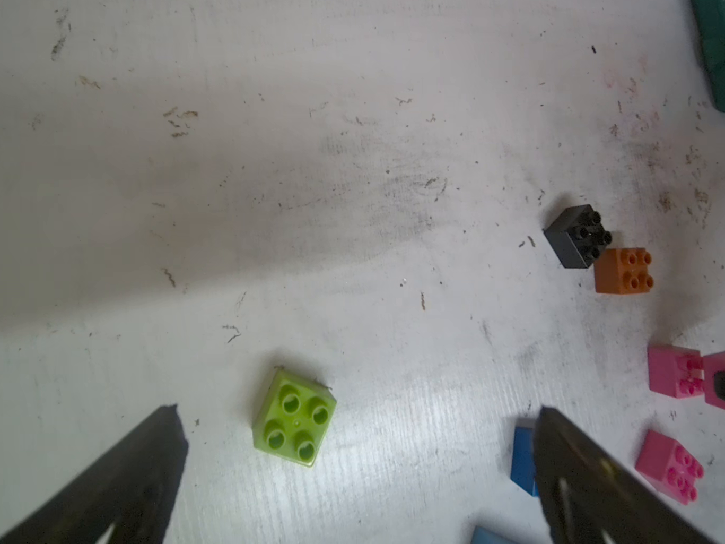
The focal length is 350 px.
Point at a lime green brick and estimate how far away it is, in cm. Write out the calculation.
Position in the image: (294, 417)
Opposite edges: (261, 405), (326, 431)
Size in the image = sqrt((326 - 261)**2 + (431 - 405)**2) = 70 px
Actual size ~ 3.5 cm
Depth = focal length * actual size / size in the image = 350 * 3.5 / 70 = 17.5 cm
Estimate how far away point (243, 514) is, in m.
0.181
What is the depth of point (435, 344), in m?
0.225
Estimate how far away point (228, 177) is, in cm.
19.5
